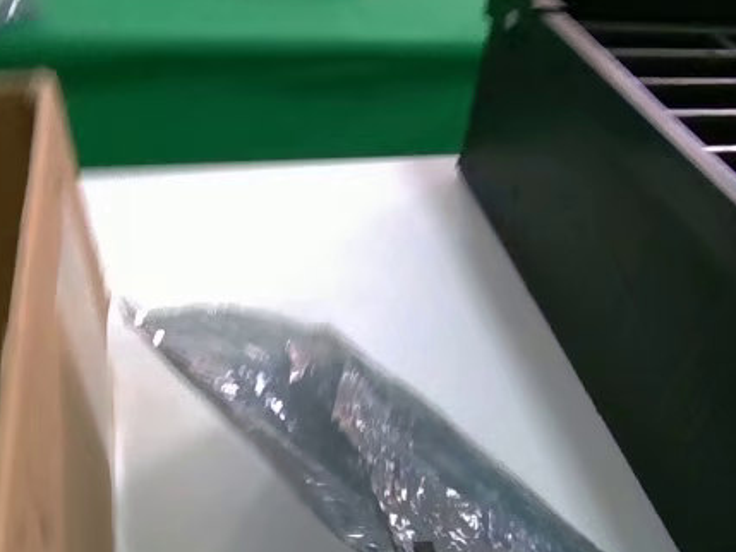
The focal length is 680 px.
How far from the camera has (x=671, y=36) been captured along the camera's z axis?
1.512ft

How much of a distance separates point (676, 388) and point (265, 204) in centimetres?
29.3

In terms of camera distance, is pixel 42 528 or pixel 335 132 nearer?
pixel 42 528

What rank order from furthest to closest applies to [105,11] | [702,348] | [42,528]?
[105,11], [702,348], [42,528]

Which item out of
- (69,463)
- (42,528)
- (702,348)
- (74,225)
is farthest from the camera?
(702,348)

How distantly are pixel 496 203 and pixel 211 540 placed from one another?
29.3 cm

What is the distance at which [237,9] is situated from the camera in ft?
2.583

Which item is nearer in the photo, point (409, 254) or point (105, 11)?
point (409, 254)

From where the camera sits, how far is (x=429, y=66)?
804 millimetres

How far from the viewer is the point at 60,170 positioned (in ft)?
0.790

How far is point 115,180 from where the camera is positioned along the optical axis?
478 millimetres

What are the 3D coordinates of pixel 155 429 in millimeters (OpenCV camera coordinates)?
(-103, 75, 325)

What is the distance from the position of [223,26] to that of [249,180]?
33.2 cm

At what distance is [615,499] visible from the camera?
32.4cm

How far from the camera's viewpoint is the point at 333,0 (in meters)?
0.847

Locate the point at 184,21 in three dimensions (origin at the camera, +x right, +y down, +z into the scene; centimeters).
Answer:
(-19.8, -27.5, 74.8)

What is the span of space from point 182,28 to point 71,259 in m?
0.561

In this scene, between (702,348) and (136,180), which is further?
(136,180)

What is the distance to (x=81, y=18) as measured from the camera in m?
0.724

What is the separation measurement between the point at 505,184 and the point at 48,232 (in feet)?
1.041

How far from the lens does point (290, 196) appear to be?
0.486 metres

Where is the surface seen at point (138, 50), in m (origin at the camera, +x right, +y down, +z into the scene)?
(-0.234, -0.230, 0.705)

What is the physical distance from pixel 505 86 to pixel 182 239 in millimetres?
229
